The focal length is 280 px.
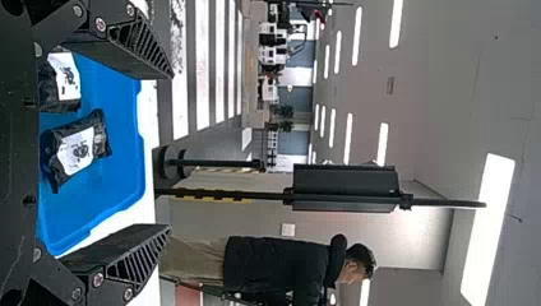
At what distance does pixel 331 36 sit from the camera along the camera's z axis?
7.379m

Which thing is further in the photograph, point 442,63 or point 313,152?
point 313,152

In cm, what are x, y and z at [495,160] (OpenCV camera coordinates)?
(170.2, 6.4, 207.2)

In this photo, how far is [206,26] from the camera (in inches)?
144.34

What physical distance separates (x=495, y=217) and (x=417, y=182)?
122.0cm

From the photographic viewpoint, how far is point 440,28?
2.929 metres

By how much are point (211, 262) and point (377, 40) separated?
15.949ft

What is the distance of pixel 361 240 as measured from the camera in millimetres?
2679

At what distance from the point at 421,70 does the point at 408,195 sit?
217.1cm

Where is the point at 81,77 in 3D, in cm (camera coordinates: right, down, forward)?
(-32.0, -12.6, 46.2)

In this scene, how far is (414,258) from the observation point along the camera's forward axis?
2678 mm

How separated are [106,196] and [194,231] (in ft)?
7.868

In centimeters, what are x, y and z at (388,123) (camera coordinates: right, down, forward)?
(182.0, -44.2, 426.7)

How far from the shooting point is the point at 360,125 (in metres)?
5.794

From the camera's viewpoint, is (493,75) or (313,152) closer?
(493,75)

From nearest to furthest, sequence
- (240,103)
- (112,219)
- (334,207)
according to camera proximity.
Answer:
(112,219) < (334,207) < (240,103)

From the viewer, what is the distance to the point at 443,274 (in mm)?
2696

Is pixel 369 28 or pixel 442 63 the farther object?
pixel 369 28

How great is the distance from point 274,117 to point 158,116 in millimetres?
5634

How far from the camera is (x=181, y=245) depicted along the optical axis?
1.680 metres

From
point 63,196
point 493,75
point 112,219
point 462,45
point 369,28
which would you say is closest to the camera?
point 63,196

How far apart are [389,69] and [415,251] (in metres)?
2.850

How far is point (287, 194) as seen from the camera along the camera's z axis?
5.984 ft
